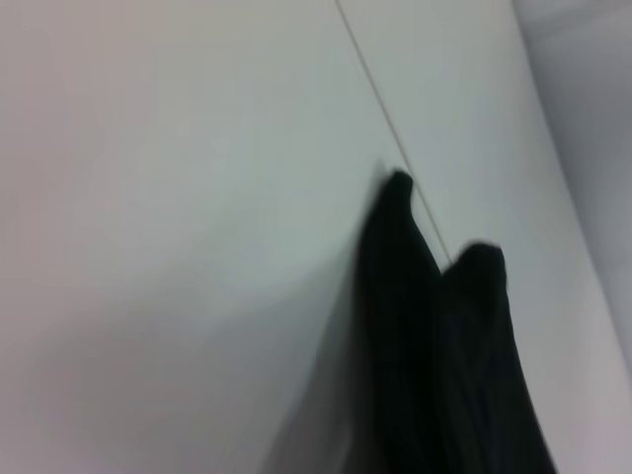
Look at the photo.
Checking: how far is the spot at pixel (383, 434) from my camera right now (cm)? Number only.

21

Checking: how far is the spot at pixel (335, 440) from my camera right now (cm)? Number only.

20

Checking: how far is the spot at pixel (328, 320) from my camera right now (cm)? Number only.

22

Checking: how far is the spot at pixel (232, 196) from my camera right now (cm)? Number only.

18

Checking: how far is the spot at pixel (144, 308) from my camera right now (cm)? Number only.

14

